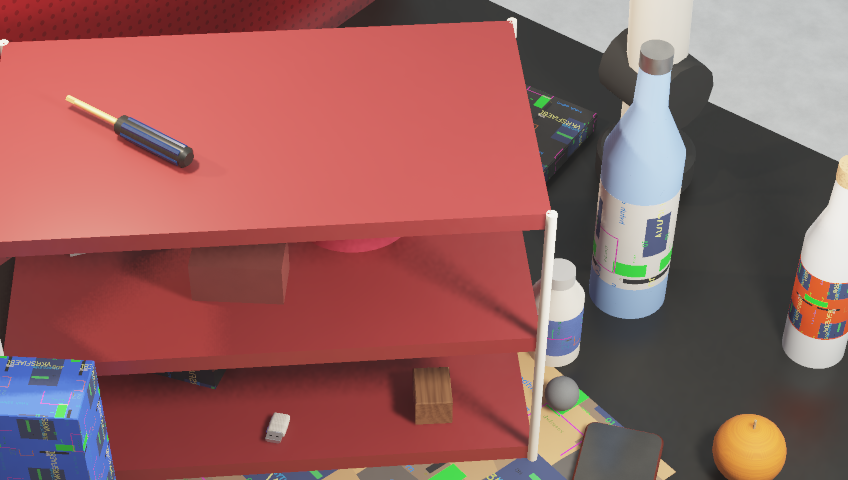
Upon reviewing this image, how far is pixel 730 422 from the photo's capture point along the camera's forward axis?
1512 millimetres

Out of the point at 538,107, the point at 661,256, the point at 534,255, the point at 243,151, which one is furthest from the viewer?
the point at 538,107

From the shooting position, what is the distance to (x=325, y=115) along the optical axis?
1430 mm

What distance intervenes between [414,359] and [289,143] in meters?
0.303

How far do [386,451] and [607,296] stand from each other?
0.287 m

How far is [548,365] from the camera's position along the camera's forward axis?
64.15 inches

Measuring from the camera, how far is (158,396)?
1577 mm

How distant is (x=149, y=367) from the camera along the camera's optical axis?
4.675ft

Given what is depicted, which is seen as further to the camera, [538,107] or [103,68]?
[538,107]

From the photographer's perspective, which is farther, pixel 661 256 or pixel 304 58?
pixel 661 256

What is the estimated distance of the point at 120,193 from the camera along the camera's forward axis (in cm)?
135.6

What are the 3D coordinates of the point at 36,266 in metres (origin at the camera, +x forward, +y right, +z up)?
(1.498, -0.340, -0.023)

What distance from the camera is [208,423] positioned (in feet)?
5.096

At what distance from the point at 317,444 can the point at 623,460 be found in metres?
0.276

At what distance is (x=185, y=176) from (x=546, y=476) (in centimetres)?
43.2

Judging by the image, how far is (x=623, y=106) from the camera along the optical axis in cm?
177.1

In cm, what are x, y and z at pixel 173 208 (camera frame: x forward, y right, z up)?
(134.4, -19.7, 2.5)

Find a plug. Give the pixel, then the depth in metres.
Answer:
(277,427), 1.541 metres
